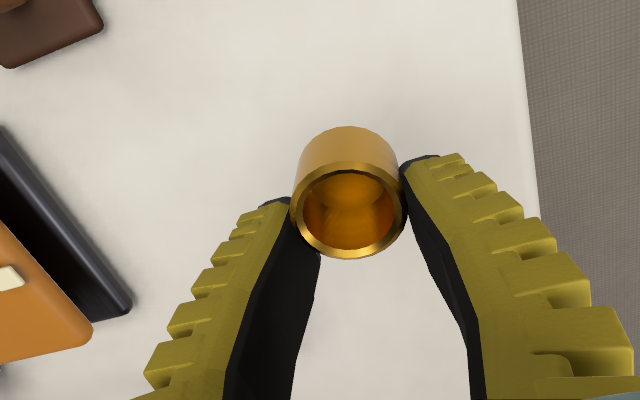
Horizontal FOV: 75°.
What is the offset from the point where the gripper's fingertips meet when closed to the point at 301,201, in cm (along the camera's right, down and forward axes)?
(-1.8, -0.7, -1.4)

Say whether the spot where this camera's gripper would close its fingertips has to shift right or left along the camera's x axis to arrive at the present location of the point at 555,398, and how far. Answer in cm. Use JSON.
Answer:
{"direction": "right", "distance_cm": 1.8}

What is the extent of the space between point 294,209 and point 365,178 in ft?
0.108

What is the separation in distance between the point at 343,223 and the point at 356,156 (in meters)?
0.034

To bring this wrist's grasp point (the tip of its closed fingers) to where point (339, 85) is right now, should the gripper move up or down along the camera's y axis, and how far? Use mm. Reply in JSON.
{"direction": "up", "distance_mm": 74}

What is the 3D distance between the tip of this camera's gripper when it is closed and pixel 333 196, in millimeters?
17

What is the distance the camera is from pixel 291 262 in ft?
0.402

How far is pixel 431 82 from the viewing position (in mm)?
242

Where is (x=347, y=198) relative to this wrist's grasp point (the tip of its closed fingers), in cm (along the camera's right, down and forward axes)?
(-0.2, -0.8, 1.2)

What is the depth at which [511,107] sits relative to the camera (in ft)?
0.810

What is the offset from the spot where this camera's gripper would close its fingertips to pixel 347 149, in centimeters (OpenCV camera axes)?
(-0.4, -2.3, -1.5)

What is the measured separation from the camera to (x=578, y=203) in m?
1.126

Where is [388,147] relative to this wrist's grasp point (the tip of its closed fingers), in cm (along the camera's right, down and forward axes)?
(1.0, -2.5, -0.1)

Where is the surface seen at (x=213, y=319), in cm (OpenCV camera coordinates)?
(-2.4, 2.7, 9.5)

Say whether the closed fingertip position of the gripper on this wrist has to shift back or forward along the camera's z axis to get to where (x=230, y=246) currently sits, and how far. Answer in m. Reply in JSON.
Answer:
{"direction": "back", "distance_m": 0.018}

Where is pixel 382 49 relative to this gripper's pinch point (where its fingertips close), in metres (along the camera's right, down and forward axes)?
(0.022, -0.091, 0.094)

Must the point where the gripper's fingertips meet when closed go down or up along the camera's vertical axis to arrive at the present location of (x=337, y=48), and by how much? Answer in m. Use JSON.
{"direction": "up", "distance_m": 0.092}

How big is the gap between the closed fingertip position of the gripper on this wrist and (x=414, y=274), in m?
0.192

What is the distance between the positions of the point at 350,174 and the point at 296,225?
0.098ft

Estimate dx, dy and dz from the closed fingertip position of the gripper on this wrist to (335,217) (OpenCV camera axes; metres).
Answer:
(-0.007, -0.001, 0.010)
